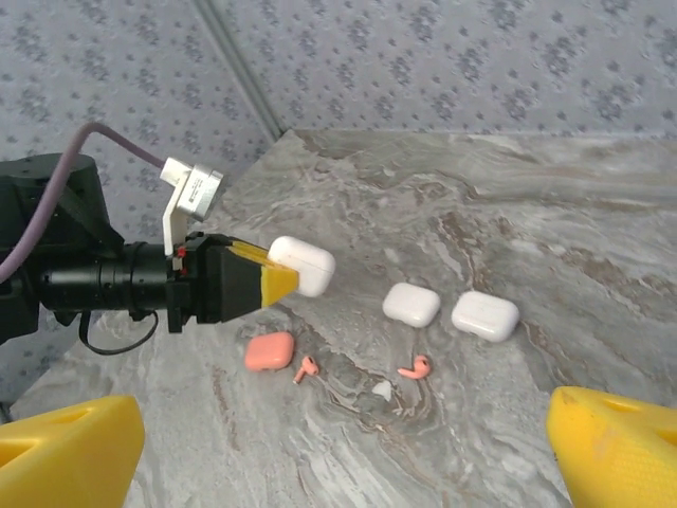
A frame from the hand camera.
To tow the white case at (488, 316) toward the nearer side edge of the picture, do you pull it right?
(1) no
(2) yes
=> 2
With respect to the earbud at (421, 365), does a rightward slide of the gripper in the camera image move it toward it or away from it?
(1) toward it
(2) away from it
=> 1
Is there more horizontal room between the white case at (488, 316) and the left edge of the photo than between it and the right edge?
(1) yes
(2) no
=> 1
